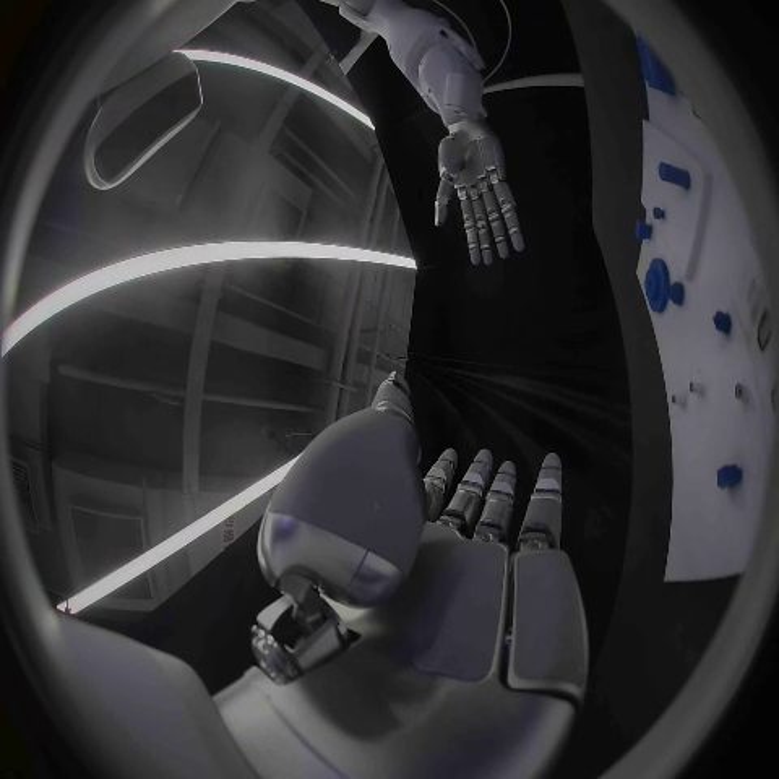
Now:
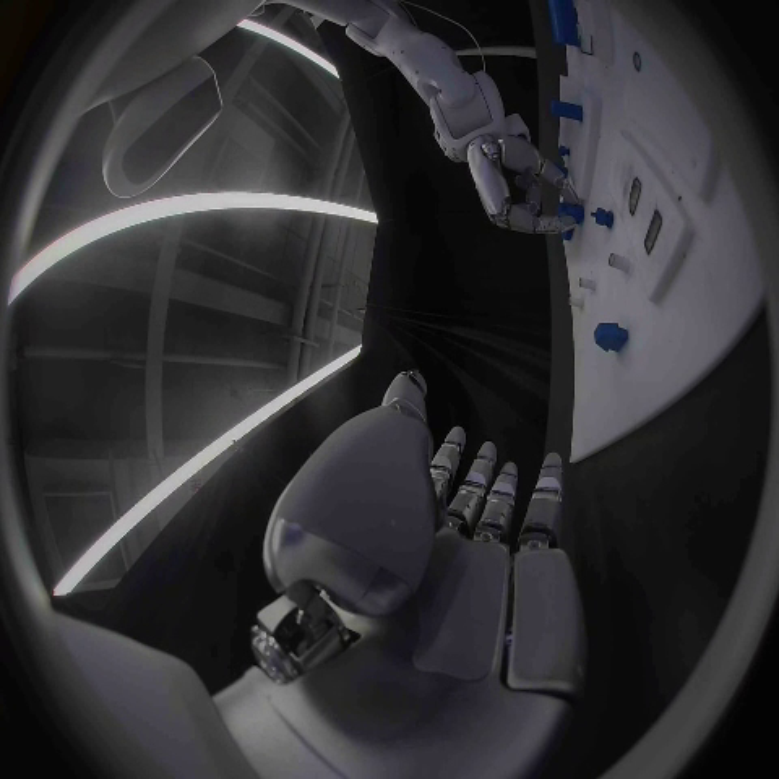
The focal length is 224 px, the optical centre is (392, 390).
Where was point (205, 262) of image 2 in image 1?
[245, 306]
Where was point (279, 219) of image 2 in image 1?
[318, 267]
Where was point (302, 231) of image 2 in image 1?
[340, 278]
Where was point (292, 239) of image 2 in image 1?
[331, 285]
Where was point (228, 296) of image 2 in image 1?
[268, 341]
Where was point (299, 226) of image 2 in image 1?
[337, 273]
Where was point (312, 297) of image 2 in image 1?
[351, 343]
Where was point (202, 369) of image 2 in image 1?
[241, 410]
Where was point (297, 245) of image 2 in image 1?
[336, 292]
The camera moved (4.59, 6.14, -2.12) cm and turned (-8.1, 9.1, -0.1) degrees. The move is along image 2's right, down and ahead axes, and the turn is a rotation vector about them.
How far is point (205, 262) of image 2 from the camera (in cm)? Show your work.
In image 1: (245, 306)
Lens distortion: too large to triangulate
Depth by eye ≈ 140.3 cm
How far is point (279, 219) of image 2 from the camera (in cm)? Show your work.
In image 1: (318, 267)
Lens distortion: too large to triangulate
Depth by eye ≈ 191.7 cm
